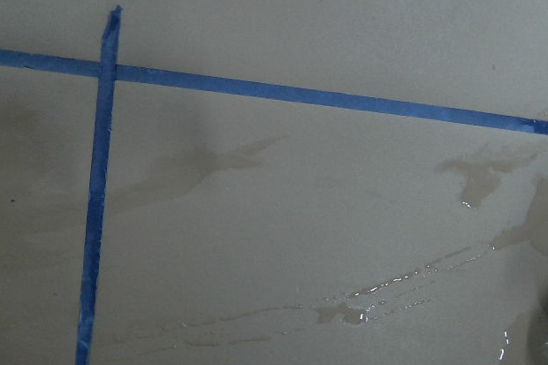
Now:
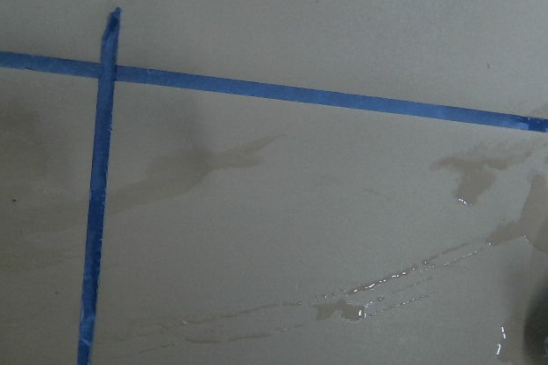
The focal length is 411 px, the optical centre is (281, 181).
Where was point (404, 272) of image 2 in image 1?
[406, 276]
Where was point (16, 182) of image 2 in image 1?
[14, 182]
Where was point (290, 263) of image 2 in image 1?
[291, 266]
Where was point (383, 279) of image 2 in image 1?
[385, 283]
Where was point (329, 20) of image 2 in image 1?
[332, 20]
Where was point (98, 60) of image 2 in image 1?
[98, 59]
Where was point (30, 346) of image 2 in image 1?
[28, 348]
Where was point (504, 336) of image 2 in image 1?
[507, 341]
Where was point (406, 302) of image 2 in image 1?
[408, 306]
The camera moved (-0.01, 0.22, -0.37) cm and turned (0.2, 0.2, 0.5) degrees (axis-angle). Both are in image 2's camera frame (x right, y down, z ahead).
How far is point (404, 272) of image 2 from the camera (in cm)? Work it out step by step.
Match in image 1: (406, 276)
Lens distortion: small
Corrected for the turn = (406, 276) rotated by (-0.2, -0.2, -0.5) degrees = (405, 276)
Parallax in y = 276 − 272 = 4 px, too small to triangulate
Depth by eye ≈ 30.5 cm
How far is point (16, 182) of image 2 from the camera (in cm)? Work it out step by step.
Match in image 1: (14, 182)
Lens distortion: small
Corrected for the turn = (14, 182) rotated by (-0.2, -0.2, -0.5) degrees = (12, 186)
Parallax in x = 12 − 16 = -4 px, too small to triangulate
Depth by eye ≈ 26.4 cm
